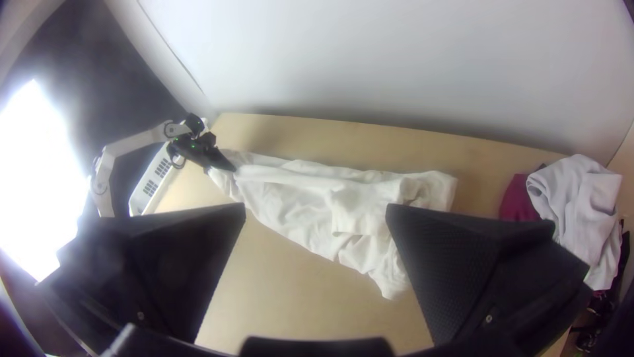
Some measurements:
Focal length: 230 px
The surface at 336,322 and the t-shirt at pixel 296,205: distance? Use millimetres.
254 mm
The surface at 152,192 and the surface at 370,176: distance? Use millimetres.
1138 mm
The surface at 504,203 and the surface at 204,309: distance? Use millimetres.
420 mm
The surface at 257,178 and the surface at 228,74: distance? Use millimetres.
571 mm
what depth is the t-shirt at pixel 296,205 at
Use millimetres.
471 mm
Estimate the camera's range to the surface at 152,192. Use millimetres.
970 mm
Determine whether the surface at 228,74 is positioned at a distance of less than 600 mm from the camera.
nope
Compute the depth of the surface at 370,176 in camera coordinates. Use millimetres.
427 mm
